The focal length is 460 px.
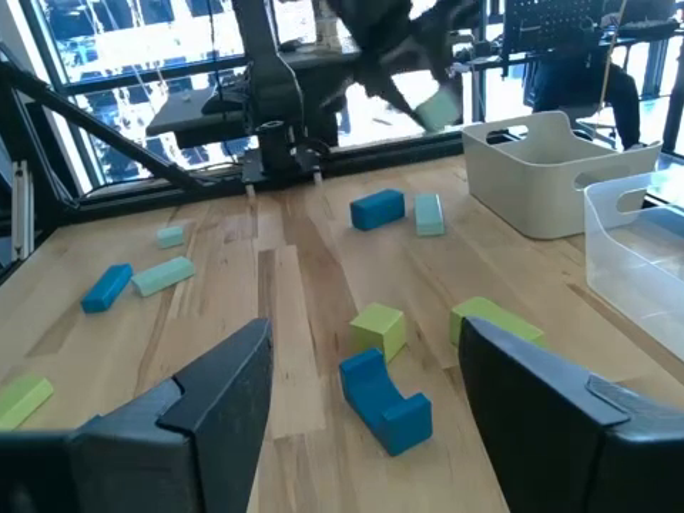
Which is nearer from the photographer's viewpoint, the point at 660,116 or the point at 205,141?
the point at 205,141

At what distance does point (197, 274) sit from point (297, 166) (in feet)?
0.960

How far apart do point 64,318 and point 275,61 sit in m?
0.442

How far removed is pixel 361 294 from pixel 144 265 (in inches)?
11.09

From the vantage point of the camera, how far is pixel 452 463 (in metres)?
0.263

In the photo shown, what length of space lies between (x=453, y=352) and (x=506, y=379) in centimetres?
27.1

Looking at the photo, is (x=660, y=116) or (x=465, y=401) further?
(x=660, y=116)

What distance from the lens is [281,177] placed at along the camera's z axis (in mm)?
728

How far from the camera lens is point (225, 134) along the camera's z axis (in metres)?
1.038

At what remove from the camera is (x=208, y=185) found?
0.730 meters

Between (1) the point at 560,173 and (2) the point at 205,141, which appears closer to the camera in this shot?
(1) the point at 560,173

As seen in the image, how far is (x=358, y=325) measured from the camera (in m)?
0.338

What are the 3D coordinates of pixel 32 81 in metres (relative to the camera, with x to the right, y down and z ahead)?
(-0.426, -0.240, 0.615)

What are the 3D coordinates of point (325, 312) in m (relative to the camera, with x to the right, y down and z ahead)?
(-0.015, 0.050, 0.410)

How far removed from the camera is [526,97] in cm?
259.6

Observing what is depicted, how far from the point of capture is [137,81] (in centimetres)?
344.0

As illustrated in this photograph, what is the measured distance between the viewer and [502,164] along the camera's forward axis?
0.492 m

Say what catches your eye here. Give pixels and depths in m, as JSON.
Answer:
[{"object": "blue block", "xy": [384, 403], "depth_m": 0.290}]
